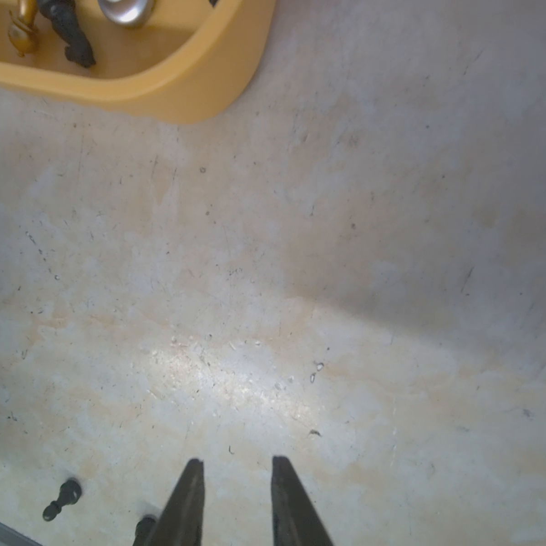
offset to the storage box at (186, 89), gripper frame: Left: 1.9 centimetres, up: 9.7 centimetres, forward: 5.7 centimetres
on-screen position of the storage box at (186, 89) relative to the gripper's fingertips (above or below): Above
